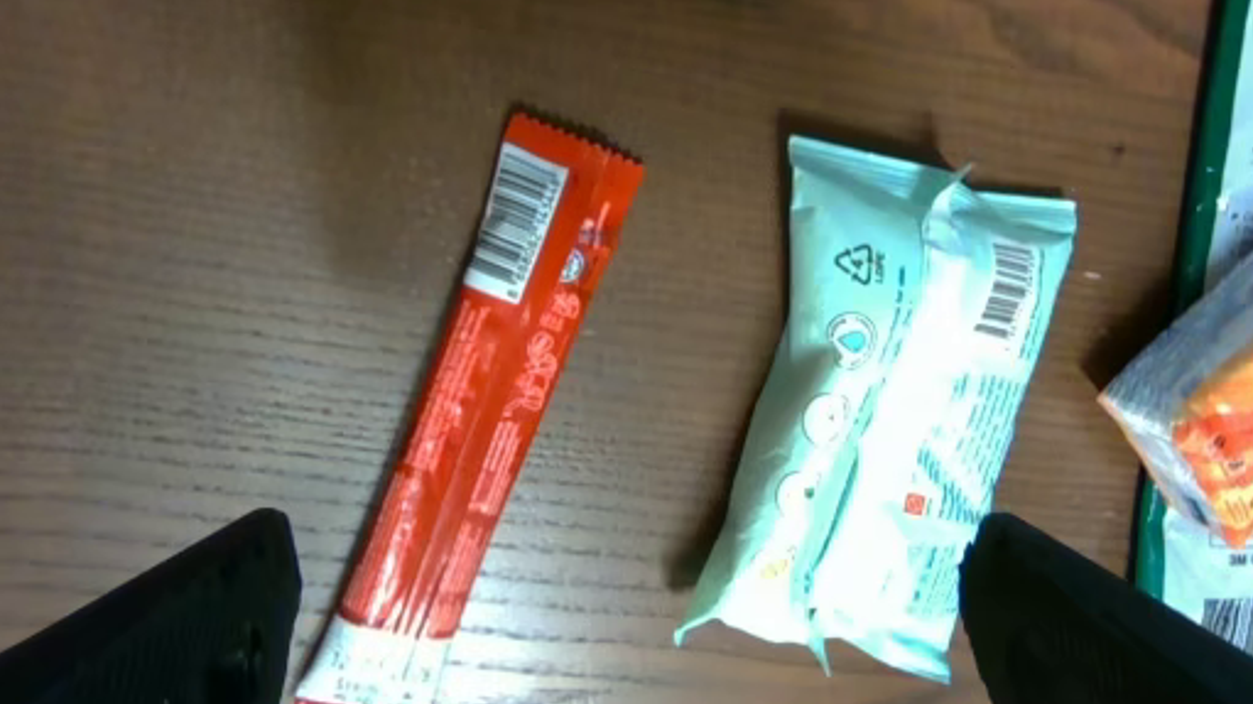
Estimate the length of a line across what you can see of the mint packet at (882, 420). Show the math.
Actual size ≈ 6.6 cm
Opposite edges: (761, 393), (1005, 449)
Size in pixels = sqrt((1005 - 761)^2 + (449 - 393)^2) = 250 px
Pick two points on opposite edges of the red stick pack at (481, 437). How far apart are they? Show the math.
Actual size ≈ 2.8 cm
Opposite edges: (416, 413), (526, 454)
Size in pixels = sqrt((526 - 416)^2 + (454 - 413)^2) = 117 px
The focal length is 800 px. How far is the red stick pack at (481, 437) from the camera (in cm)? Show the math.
Distance from the camera = focal length * actual size / size in pixels = 800 * 2.8 / 117 = 19.1 cm
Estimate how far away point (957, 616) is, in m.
0.235
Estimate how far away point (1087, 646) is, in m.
0.071
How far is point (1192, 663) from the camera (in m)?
0.060
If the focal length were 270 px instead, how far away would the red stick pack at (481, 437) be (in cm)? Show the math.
Distance from the camera = focal length * actual size / size in pixels = 270 * 2.8 / 117 = 6.5 cm
